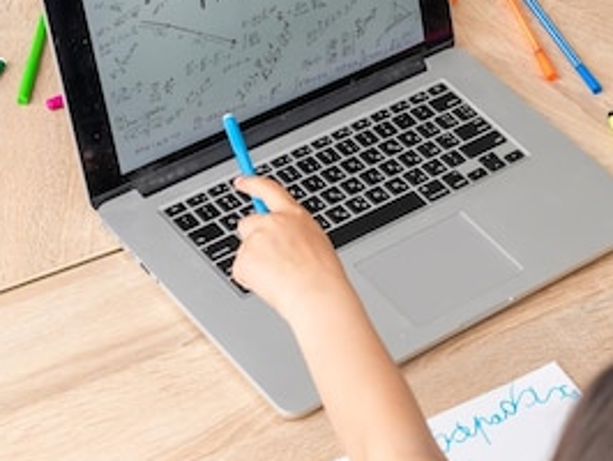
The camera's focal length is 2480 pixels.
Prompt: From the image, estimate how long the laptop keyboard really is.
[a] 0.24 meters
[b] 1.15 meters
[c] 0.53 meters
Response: a

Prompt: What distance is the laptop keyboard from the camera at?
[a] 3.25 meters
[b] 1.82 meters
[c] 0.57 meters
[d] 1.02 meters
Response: b

